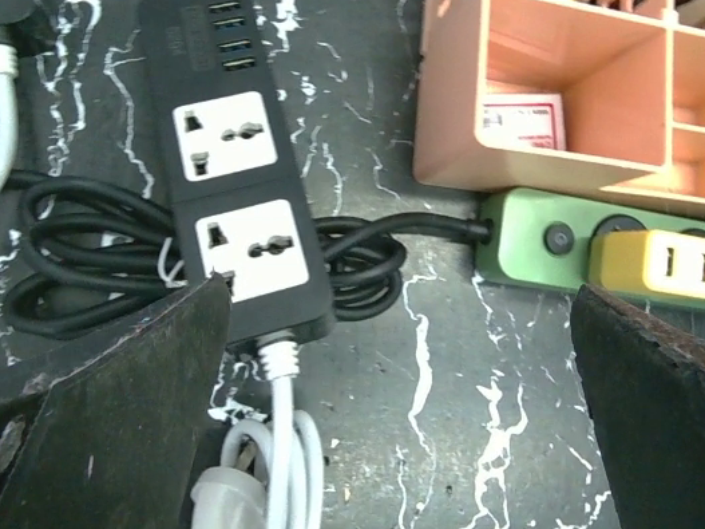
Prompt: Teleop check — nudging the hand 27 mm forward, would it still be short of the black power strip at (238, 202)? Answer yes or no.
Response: yes

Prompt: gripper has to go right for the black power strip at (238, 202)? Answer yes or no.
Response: no

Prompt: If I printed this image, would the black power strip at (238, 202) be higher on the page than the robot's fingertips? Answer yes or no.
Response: yes

